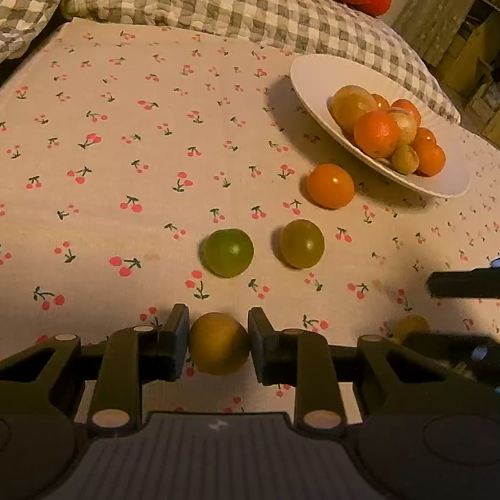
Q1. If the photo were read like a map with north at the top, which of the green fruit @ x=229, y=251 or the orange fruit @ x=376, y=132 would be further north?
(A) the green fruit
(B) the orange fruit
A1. (B) the orange fruit

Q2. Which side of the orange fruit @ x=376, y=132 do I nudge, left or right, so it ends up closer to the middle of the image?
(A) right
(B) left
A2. (A) right

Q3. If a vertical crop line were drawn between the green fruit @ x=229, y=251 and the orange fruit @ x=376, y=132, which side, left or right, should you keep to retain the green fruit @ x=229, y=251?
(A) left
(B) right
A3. (A) left

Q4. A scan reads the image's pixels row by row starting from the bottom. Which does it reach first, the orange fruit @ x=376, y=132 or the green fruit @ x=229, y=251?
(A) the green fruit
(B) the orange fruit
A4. (A) the green fruit

